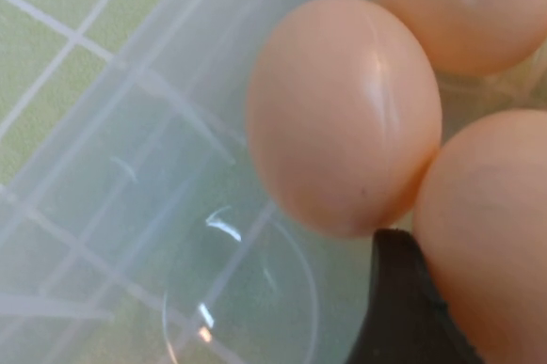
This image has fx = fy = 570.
Width of the pale orange-tan egg @ column 344, row 111 please. Reply in plain English.
To fit around the pale orange-tan egg @ column 344, row 111, the fingers should spread 41 millimetres.
what is distance of the pale orange-tan egg @ column 344, row 111 to the camera
Reply in plain English.
From where the picture was taken, the pale orange-tan egg @ column 344, row 111 is about 107 millimetres away.
